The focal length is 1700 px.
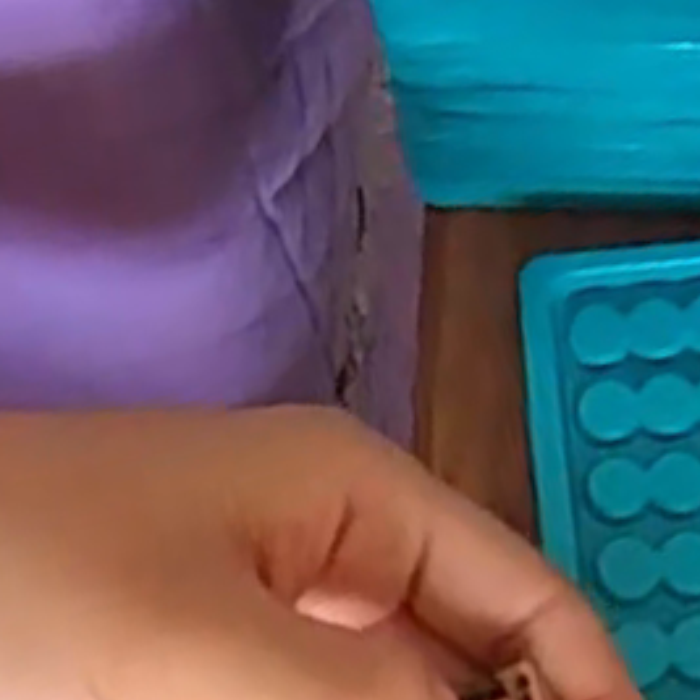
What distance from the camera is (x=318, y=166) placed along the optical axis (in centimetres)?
43.3

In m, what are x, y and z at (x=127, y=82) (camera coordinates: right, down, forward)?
(-0.040, -0.049, 0.310)

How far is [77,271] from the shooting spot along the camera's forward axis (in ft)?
1.18

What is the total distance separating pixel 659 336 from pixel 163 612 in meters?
0.14

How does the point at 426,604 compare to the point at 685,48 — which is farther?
the point at 685,48

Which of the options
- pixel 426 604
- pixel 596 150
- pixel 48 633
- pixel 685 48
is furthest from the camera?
pixel 596 150

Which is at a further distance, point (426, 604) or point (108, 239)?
point (108, 239)

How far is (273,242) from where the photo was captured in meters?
0.40

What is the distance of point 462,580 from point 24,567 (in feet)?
0.20

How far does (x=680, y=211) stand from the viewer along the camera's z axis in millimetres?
352

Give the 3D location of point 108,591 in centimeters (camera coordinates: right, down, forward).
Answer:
(-3.0, 3.0, 22.5)

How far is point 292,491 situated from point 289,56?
0.18 m

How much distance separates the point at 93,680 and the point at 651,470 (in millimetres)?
138

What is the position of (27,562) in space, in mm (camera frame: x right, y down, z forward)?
(-41, 27, 226)

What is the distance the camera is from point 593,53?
301 millimetres

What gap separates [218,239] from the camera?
36.9 centimetres

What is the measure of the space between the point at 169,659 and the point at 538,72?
0.453ft

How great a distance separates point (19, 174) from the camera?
32.5 cm

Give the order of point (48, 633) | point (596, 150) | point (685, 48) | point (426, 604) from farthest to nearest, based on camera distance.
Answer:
point (596, 150), point (685, 48), point (426, 604), point (48, 633)

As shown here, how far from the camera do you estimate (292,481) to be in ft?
0.79

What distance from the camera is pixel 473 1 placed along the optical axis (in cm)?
28.7

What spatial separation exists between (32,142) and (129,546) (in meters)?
0.11
